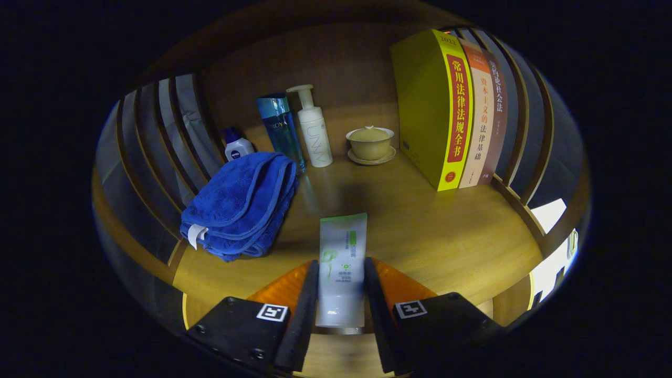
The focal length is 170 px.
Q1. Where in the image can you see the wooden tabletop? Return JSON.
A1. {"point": [436, 231]}

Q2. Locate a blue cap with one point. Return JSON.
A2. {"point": [232, 134]}

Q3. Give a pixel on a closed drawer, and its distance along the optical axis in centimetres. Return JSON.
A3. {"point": null, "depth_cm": null}

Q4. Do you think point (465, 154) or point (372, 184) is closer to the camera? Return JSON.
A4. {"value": "point (465, 154)"}

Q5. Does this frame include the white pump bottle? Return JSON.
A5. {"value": true}

